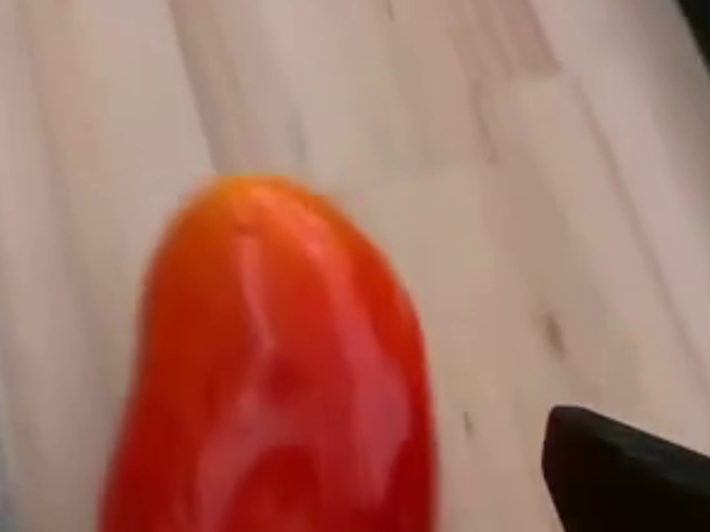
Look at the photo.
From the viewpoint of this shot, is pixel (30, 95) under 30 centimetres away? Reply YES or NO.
YES.
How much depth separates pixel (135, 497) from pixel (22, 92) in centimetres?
6.3 centimetres.
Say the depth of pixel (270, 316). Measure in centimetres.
12.7 centimetres.
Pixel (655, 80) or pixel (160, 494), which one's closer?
Pixel (160, 494).
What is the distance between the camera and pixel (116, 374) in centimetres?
16.6 centimetres.
